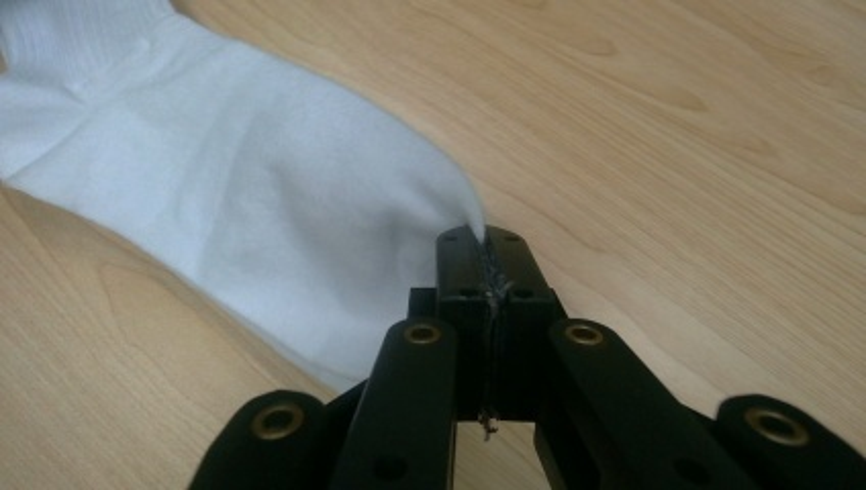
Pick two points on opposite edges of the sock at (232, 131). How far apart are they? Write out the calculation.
Real span ~ 9.4 cm
Opposite edges: (156, 256), (277, 60)
Span in the image = sqrt((277 - 156)**2 + (256 - 60)**2) = 230 px
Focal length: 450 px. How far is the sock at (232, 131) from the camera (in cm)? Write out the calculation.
Distance = focal length * real span / span in the image = 450 * 9.4 / 230 = 18.4 cm
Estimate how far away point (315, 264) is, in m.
0.170
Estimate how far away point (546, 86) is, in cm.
20.8
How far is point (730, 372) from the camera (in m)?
0.171
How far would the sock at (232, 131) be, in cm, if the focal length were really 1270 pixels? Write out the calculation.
Distance = focal length * real span / span in the image = 1270 * 9.4 / 230 = 51.9 cm
